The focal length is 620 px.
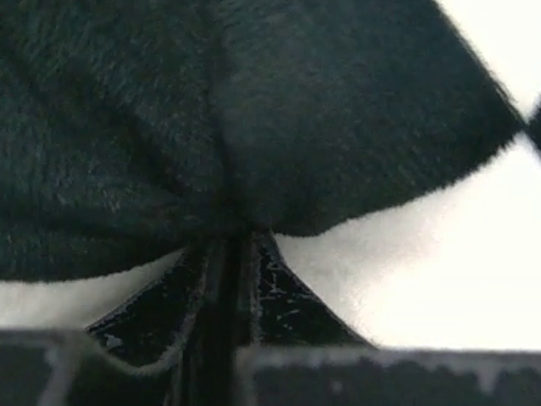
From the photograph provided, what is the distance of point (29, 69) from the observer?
0.097 metres

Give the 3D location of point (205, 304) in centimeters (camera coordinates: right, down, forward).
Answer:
(-1.0, 1.5, 9.4)

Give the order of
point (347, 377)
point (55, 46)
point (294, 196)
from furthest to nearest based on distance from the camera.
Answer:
point (294, 196), point (55, 46), point (347, 377)

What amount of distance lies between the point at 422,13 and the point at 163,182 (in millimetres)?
62

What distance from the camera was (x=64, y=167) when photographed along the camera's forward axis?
3.94 inches

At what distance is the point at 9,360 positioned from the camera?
1.36 inches

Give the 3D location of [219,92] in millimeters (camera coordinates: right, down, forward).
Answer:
(-9, -20, 109)

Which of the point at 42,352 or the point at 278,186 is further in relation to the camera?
the point at 278,186

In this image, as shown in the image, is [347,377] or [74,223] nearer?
[347,377]

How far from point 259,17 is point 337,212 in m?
0.041

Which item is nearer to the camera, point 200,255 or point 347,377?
point 347,377

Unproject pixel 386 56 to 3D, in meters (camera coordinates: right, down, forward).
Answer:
(0.023, -0.029, 0.120)

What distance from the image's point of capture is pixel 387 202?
12.6 cm

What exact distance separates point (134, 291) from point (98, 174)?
2.5 cm

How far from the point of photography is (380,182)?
12.3cm

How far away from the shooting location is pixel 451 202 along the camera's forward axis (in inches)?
5.18

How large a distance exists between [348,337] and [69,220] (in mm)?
51

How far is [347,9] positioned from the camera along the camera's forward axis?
4.58 inches

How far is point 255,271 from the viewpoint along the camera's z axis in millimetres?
106

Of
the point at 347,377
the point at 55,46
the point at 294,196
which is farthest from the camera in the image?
the point at 294,196

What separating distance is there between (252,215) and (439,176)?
0.130 ft

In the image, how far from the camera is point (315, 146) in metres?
0.115

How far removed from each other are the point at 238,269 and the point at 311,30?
0.150ft
